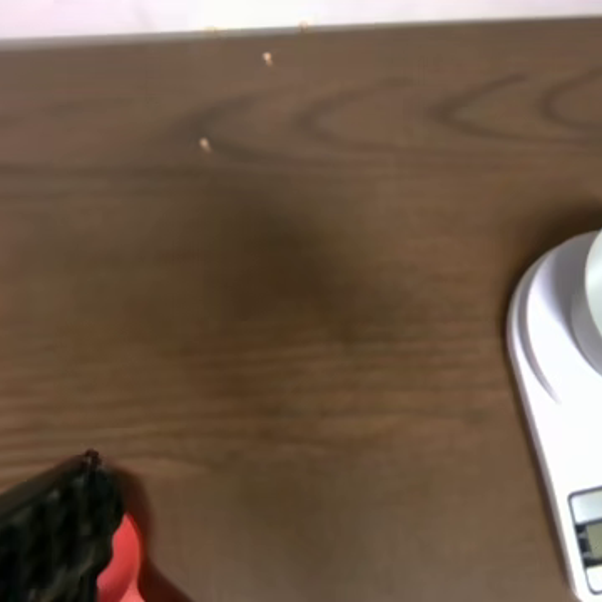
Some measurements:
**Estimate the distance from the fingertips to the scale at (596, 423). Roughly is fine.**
Roughly 27 centimetres

